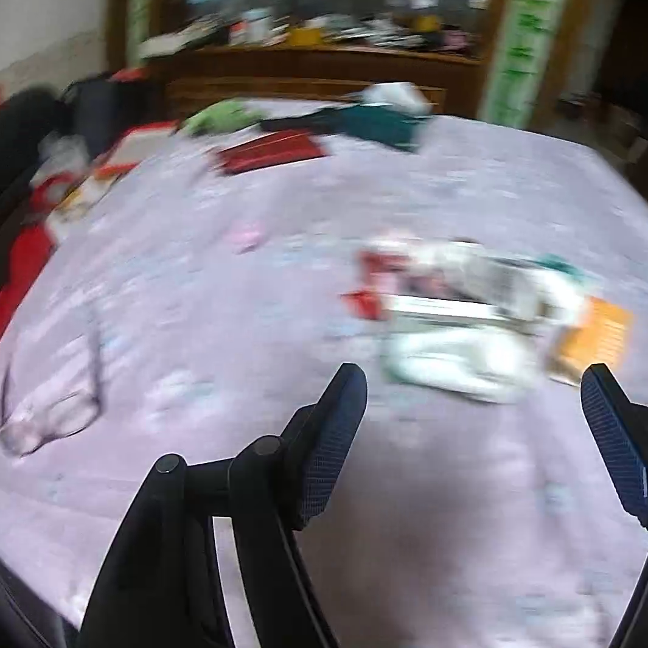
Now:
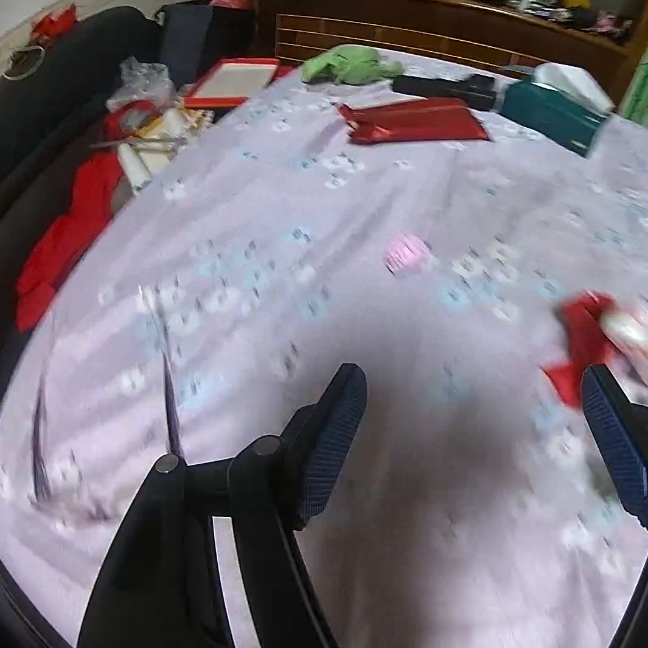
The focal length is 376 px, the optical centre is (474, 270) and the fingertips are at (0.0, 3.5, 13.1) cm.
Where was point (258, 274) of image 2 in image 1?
[151, 267]
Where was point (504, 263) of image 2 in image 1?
[325, 235]
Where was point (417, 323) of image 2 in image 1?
[251, 279]
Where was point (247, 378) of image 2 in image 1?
[143, 328]
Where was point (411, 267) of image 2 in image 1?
[250, 248]
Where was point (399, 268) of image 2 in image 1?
[241, 250]
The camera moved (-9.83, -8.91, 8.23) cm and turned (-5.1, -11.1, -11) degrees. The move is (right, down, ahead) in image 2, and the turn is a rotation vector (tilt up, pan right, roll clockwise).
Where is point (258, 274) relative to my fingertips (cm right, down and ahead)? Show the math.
In image 1: (151, 267)
Lens distortion: too large to triangulate
Depth by eye: about 24.1 cm
Right of the camera: about -15.7 cm
Down from the camera: about 0.3 cm
From the fingertips = (right, down, depth) - fingertips = (-15.7, 0.3, 24.1) - (0.0, 3.5, 13.1) = (-15.7, -3.2, 11.0) cm
Would the fingertips close on that exact spot? no
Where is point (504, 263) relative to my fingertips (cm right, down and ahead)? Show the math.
In image 1: (325, 235)
Lens distortion: too large to triangulate
Depth by eye: about 30.7 cm
Right of the camera = (x - centre x) * depth / focal length = (504 - 474) * 30.7 / 376 = 2.4 cm
Down from the camera = (y - centre y) * depth / focal length = (263 - 270) * 30.7 / 376 = -0.6 cm
From the fingertips = (right, down, depth) - fingertips = (2.4, -0.6, 30.7) - (0.0, 3.5, 13.1) = (2.4, -4.1, 17.6) cm
Would the fingertips close on that exact spot? no
